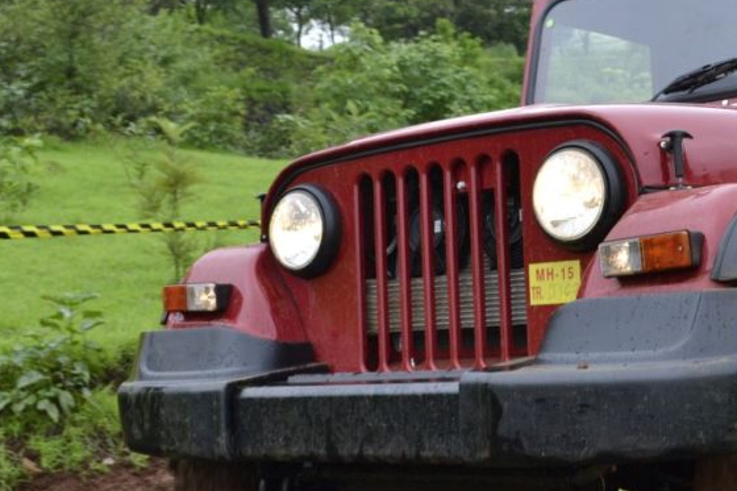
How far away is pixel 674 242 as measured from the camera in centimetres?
283

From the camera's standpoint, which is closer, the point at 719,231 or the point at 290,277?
the point at 719,231

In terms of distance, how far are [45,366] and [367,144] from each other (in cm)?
380

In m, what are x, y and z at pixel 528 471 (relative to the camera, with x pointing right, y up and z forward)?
(0.39, -0.55, 3.23)

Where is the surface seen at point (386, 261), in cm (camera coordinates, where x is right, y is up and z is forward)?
(5, -4, 358)

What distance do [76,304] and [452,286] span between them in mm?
4272

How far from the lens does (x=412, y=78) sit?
18.2 meters

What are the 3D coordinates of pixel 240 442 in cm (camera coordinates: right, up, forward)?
(-31, -49, 340)

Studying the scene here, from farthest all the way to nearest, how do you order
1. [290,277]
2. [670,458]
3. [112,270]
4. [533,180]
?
[112,270]
[290,277]
[533,180]
[670,458]

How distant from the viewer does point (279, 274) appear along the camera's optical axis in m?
3.83

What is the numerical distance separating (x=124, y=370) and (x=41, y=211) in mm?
3646

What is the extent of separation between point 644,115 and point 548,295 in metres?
0.50

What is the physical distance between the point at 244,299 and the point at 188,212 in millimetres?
7662

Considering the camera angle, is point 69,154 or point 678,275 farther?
point 69,154

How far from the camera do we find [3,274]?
865 centimetres

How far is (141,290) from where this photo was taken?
882 cm

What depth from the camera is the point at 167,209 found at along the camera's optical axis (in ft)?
36.3

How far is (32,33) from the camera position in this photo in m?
15.4

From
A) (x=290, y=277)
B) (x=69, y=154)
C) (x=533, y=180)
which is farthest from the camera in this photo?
(x=69, y=154)

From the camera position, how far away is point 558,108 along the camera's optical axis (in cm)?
322

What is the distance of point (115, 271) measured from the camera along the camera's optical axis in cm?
917

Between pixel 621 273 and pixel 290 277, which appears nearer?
pixel 621 273

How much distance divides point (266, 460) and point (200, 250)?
6.13 metres
